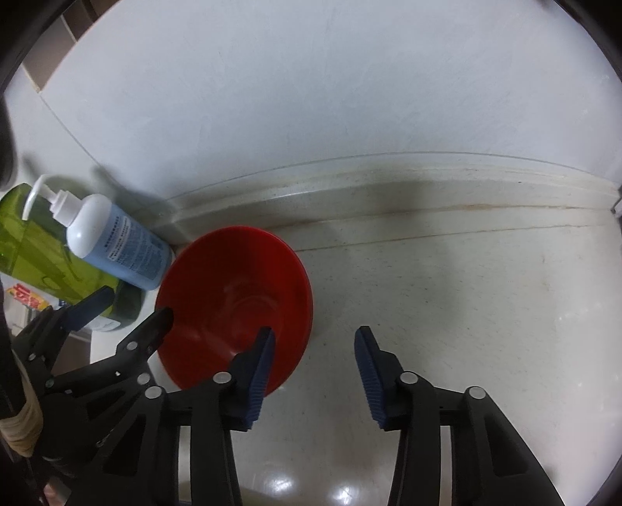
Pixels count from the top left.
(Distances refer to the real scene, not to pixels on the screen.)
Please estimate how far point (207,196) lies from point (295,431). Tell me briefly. Around 21.1 centimetres.
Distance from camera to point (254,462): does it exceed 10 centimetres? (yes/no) yes
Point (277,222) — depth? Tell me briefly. Roughly 21.9 centimetres from the viewpoint.
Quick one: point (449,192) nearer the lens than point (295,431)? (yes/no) no
